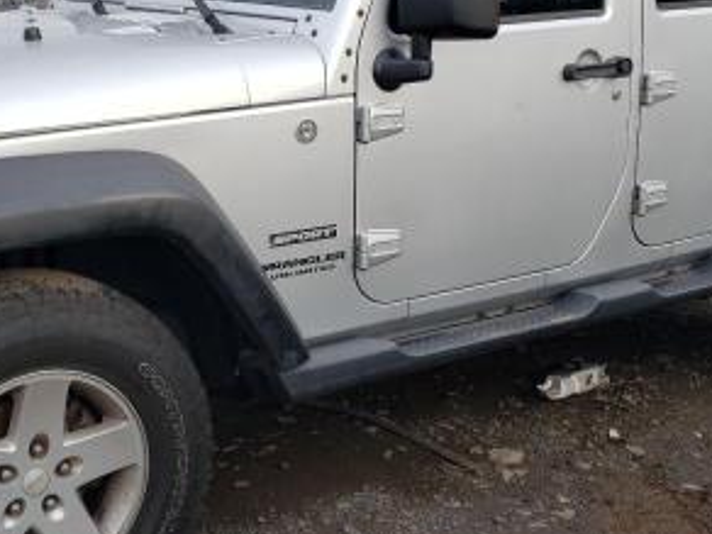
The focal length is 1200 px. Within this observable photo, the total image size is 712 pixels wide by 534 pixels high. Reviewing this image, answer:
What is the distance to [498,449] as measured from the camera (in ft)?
13.6

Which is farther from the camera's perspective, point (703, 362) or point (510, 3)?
point (703, 362)

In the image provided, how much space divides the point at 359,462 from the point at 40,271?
1.58m

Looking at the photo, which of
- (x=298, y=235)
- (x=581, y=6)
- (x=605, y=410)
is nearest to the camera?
(x=298, y=235)

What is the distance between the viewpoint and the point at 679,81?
3990 millimetres

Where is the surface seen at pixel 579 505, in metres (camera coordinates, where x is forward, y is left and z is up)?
(3.82, -0.68, -0.74)

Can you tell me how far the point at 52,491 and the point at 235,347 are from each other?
26.8 inches

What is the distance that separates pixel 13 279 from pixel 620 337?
10.6ft

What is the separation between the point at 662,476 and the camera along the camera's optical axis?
13.3ft

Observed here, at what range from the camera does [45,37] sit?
3.24m

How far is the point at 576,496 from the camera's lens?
3.88 m

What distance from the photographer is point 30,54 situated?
293cm

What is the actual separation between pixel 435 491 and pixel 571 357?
1.36m

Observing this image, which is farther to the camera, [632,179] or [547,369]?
[547,369]

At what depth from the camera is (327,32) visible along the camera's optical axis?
3100mm

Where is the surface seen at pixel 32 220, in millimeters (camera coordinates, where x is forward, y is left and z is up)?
(2524, 691, 99)

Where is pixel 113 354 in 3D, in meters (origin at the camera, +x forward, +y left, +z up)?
(2.72, 0.55, -0.20)

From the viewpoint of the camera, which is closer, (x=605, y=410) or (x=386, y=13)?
(x=386, y=13)

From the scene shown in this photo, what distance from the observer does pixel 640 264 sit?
4.13m

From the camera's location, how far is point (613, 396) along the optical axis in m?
4.68

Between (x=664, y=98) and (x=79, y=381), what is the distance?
7.21 feet

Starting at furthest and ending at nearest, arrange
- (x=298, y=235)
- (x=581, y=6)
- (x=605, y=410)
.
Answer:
1. (x=605, y=410)
2. (x=581, y=6)
3. (x=298, y=235)

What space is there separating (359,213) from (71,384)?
3.07 ft
